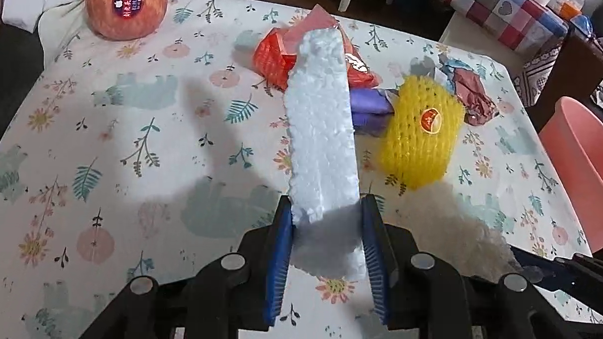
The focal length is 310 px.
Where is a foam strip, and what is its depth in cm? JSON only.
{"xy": [324, 181], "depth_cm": 11.5}
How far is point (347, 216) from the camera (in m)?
0.115
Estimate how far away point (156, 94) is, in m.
0.197
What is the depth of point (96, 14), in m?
0.184
